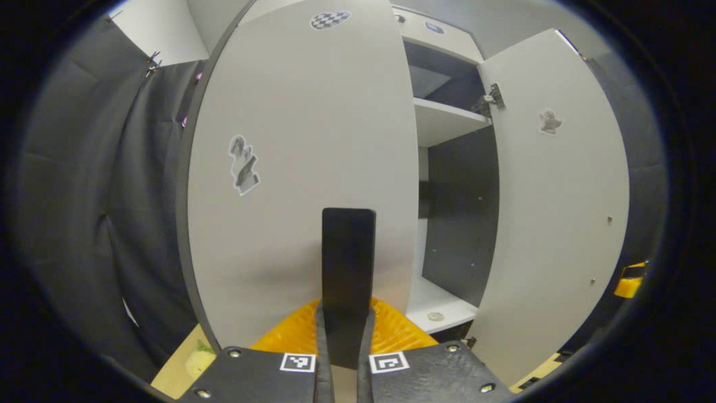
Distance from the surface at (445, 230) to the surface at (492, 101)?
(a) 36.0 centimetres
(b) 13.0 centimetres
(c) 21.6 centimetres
(a) 36.0 centimetres
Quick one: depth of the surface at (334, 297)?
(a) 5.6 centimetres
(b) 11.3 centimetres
(b) 11.3 centimetres
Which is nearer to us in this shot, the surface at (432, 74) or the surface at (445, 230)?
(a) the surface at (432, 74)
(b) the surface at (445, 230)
(a) the surface at (432, 74)
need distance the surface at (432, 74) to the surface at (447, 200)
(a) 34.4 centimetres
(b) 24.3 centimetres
(a) 34.4 centimetres
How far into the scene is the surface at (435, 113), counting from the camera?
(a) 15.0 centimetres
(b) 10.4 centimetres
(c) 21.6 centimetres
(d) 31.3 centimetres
(d) 31.3 centimetres
